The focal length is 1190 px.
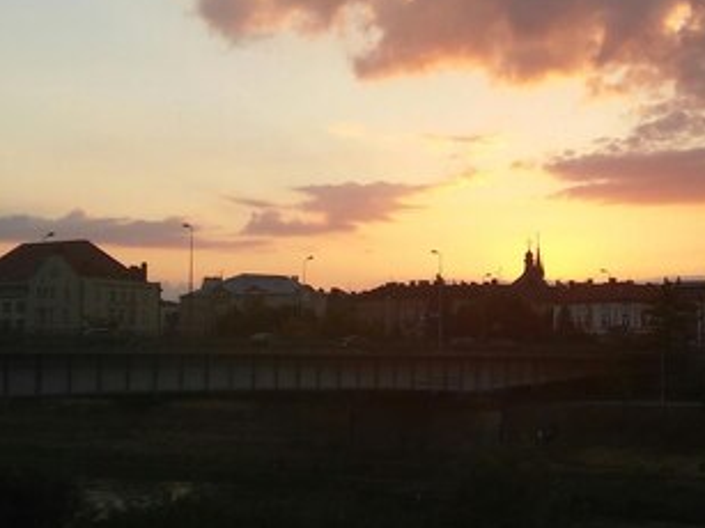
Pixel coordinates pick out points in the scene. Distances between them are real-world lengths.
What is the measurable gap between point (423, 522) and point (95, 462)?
5469 centimetres

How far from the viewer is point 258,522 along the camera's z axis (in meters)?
20.0

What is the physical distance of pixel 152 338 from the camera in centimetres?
6757

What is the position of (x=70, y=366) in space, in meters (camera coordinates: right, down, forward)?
(-13.63, 4.95, 59.37)

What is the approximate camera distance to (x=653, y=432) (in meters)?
73.7

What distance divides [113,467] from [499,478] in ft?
172

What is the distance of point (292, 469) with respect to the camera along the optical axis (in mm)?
67775

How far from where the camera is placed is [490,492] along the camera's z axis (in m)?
20.1

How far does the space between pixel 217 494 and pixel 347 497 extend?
2.87 m

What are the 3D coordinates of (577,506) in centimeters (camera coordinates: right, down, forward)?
(397, 427, 2079)

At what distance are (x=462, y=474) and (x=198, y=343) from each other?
4835cm

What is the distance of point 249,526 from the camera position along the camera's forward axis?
64.9 ft

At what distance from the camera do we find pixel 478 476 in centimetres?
2023

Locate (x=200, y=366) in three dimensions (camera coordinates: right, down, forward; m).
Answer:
(-8.32, 5.65, 67.09)

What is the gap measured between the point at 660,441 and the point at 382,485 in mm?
22120

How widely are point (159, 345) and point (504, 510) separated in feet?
157

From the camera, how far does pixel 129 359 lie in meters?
62.1

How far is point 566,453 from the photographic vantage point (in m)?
75.4
